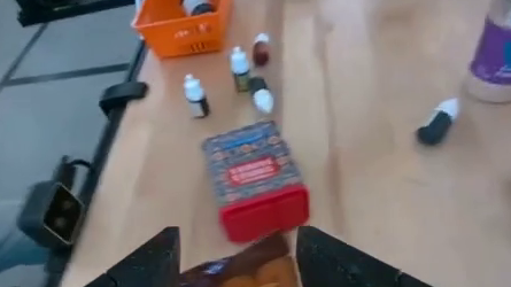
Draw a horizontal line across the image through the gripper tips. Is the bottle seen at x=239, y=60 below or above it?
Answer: Above
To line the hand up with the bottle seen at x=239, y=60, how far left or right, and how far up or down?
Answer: Right 2.7 cm / up 3.5 cm
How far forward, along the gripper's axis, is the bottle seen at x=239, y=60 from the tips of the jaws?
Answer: 30.5 cm
